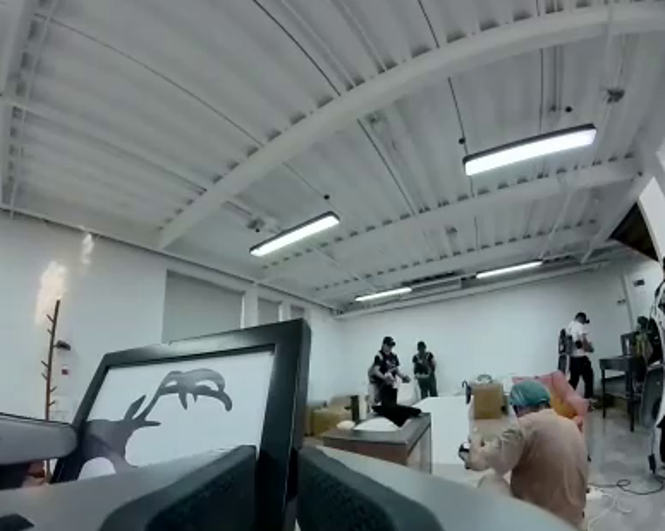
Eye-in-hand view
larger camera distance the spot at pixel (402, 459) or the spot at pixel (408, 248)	spot at pixel (408, 248)
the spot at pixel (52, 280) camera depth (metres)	1.74
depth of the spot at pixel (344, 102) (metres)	1.73
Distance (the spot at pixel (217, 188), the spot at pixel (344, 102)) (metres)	1.34
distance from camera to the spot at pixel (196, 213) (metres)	2.44
